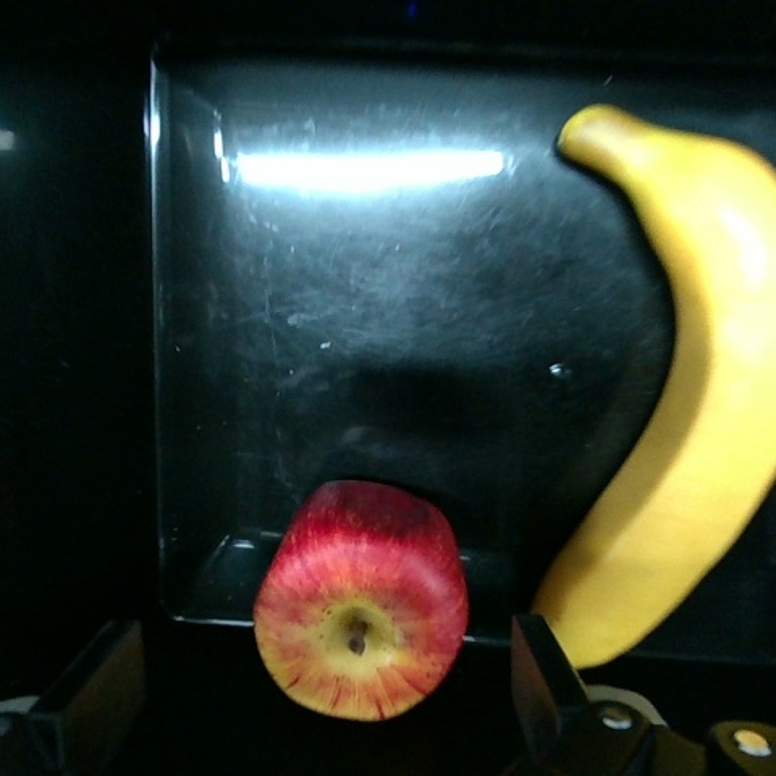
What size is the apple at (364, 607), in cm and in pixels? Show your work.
Real size ≈ 7.6 cm
Edge pixels: (321, 712), (410, 495)
Size in pixels = √((410 - 321)² + (712 - 495)²) = 235 px
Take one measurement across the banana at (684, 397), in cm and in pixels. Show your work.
Real size ≈ 15.4 cm
Edge pixels: (673, 610), (698, 135)
Size in pixels = √((698 - 673)² + (610 - 135)²) = 476 px
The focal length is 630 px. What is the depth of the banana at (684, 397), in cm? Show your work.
Distance from the camera = focal length · real size / size in pixels = 630 · 15.4 / 476 = 20.4 cm
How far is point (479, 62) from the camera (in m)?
0.207
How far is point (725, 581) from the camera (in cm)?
24.2
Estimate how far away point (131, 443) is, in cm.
22.1
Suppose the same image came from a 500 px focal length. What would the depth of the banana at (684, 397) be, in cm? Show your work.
Distance from the camera = focal length · real size / size in pixels = 500 · 15.4 / 476 = 16.2 cm
